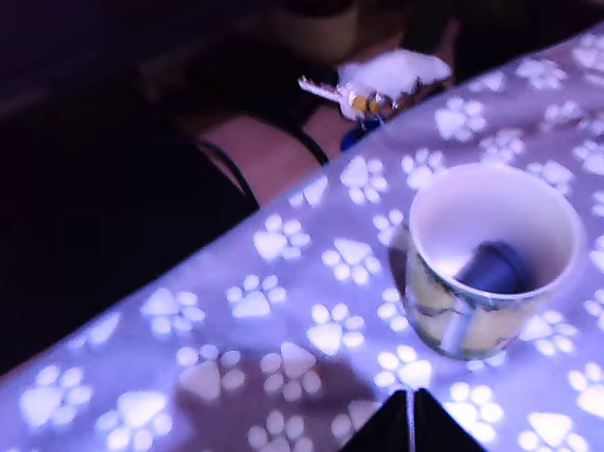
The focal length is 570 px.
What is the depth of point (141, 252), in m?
0.339
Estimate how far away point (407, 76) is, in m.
0.430
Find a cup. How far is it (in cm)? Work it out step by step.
Pixel: (479, 215)
Edges: (412, 325), (542, 183)
Span in pixels = sqrt((542 - 412)^2 + (325 - 183)^2) = 193 px
Physical span ≈ 10.2 cm
Depth = focal length * physical span / span in pixels = 570 * 10.2 / 193 = 30.1 cm
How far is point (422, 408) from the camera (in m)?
0.118
